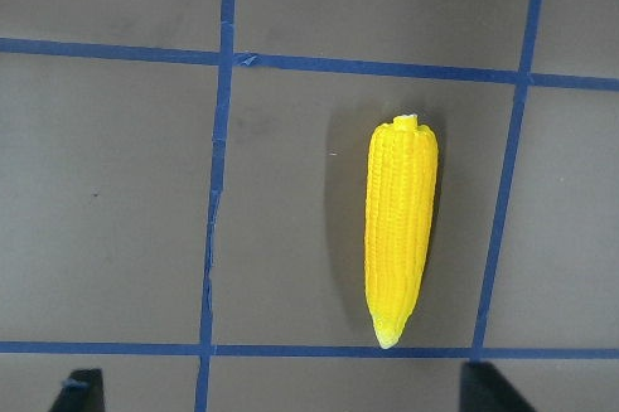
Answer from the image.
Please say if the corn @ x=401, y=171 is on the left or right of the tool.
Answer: The answer is right.
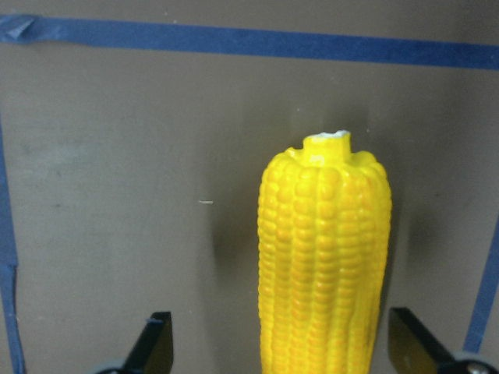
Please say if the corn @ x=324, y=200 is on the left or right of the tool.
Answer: The answer is right.
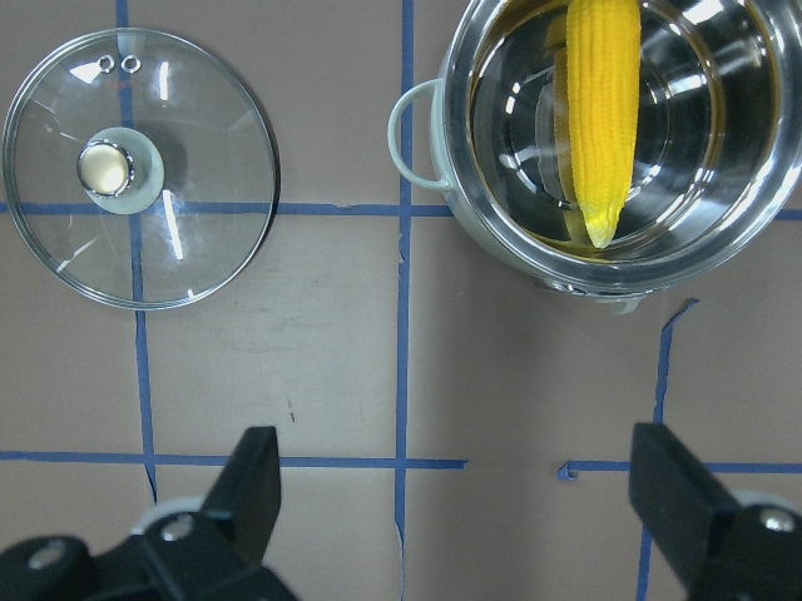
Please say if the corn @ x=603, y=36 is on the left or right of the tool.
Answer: The answer is right.
